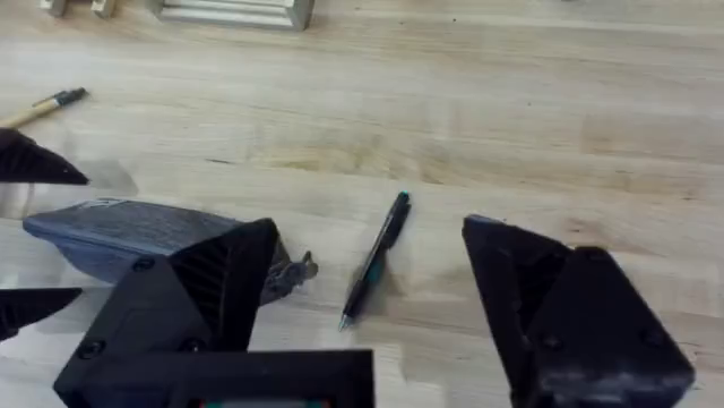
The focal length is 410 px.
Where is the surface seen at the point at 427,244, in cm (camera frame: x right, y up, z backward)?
(5.7, -4.4, -39.5)

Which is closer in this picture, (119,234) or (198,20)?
(119,234)

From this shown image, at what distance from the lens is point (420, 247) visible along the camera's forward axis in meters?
0.396

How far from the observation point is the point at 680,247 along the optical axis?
368 millimetres

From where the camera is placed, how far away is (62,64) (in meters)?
0.495

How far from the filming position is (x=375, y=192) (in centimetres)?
41.3

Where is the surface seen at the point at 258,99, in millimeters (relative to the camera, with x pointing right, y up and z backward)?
(-119, 108, -453)

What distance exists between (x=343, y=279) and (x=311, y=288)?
32 millimetres

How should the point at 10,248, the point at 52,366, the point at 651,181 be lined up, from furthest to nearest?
1. the point at 10,248
2. the point at 52,366
3. the point at 651,181

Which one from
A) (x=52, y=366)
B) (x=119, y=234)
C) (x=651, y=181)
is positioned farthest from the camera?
(x=52, y=366)

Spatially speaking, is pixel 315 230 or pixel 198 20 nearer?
pixel 315 230

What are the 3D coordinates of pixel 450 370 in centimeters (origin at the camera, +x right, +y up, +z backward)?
(7.4, -15.3, -36.8)

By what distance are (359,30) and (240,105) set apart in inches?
6.11

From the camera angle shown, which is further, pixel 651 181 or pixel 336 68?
pixel 336 68

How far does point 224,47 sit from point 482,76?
0.290 m

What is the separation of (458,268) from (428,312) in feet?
0.163

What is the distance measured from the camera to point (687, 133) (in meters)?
0.390

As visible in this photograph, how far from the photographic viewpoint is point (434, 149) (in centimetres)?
41.6

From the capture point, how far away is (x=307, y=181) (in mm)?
424

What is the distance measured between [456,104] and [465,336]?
0.740 feet

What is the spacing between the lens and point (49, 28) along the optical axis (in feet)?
1.670

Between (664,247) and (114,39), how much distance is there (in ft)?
2.057

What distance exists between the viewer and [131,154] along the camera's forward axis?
17.95 inches
